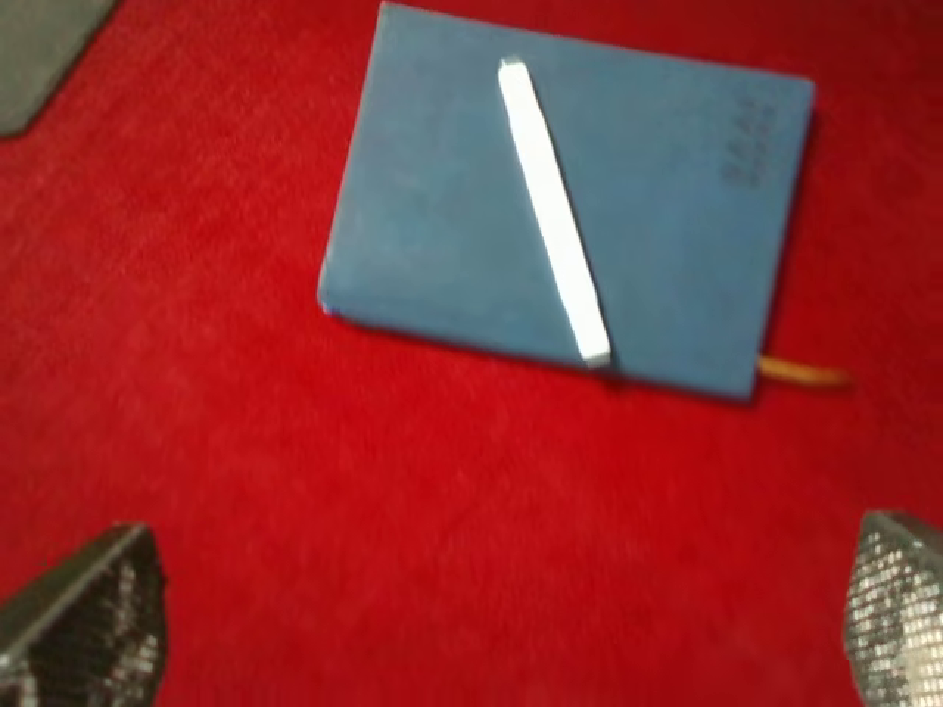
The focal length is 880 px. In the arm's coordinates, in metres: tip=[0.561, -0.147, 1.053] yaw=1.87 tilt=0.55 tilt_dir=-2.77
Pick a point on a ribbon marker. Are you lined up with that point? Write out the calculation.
Ribbon marker: pixel (803, 374)
Going straight down, the gripper lands at: (508, 524)
Error right in the image ≈ 0.142 m
Error up in the image ≈ 0.069 m
Image right, in the arm's axes = (cos(yaw), sin(yaw)) = (cos(1.87), sin(1.87)) = (-0.295, 0.956)
Image up, in the arm's axes = (-sin(yaw), cos(yaw)) = (-0.956, -0.295)
Move = error right × image right + error up × image up = 0.142 × (-0.295, 0.956) + 0.069 × (-0.956, -0.295) = (-0.108, 0.115) m
New position = tip + move = (0.561, -0.147) + (-0.108, 0.115) = (0.453, -0.032) m
Distance to move = √((-0.108)² + 0.115²) = 0.158 m
Lined up (within 0.02 m)? 0.158 ≥ 0.02, so no
